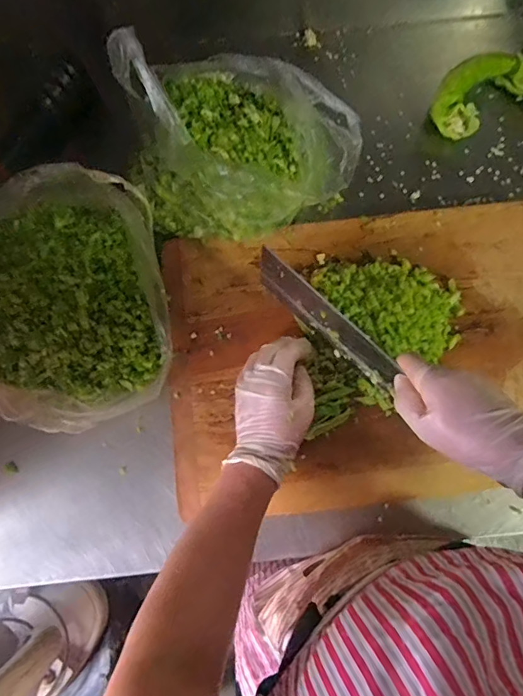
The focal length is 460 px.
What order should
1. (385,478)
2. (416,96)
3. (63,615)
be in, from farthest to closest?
(63,615) > (416,96) > (385,478)

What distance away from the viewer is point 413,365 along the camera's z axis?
0.406 m

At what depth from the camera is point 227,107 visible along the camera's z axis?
0.569m

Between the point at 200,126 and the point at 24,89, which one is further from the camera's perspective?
the point at 24,89

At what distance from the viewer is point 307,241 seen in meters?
0.583

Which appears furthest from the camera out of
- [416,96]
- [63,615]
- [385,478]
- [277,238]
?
[63,615]

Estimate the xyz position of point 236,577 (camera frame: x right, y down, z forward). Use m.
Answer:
(-0.020, 0.188, 0.379)

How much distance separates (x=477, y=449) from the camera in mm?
368

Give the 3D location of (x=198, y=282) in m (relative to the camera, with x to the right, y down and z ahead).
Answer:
(-0.078, -0.081, 0.570)

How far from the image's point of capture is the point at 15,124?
67.4 centimetres

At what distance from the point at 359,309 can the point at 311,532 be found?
10.44 inches

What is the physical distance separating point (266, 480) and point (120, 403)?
8.27 inches

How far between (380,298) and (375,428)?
0.483ft

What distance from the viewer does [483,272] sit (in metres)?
0.563

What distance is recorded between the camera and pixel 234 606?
36.7 centimetres

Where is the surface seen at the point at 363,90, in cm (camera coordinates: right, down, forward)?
(14.7, -36.9, 66.2)

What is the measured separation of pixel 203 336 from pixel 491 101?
527 millimetres

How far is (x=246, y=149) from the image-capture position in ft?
1.822

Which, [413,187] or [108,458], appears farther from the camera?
[413,187]

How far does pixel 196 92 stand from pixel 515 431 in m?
0.508

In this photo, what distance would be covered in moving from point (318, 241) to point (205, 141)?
0.178 meters

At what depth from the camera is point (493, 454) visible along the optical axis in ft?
1.191

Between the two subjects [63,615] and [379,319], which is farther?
[63,615]
